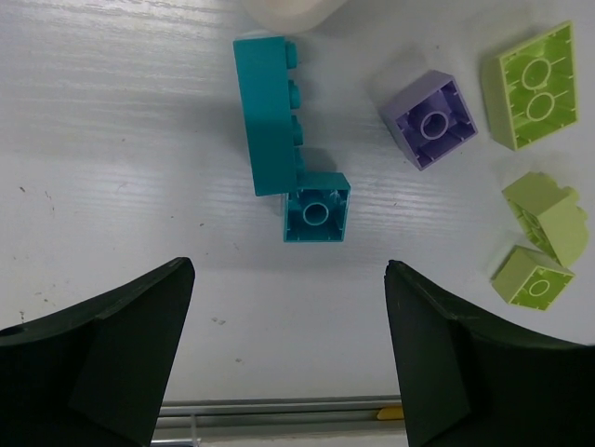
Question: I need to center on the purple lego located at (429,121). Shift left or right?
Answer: right

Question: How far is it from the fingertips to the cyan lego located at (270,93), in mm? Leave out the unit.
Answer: 69

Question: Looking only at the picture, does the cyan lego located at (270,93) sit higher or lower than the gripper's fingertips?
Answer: higher

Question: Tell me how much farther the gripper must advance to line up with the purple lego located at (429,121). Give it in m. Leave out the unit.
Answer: 0.064

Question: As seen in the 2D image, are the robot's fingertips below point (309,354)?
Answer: no

